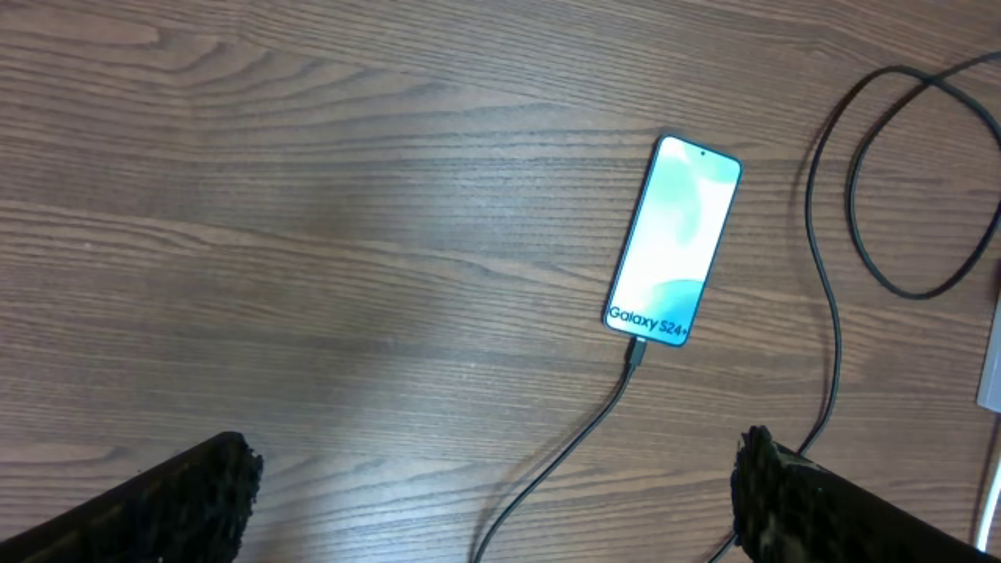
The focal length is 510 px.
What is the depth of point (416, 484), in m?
0.397
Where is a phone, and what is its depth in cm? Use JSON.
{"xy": [693, 174], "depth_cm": 39.8}
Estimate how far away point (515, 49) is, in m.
0.370
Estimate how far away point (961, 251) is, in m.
0.466
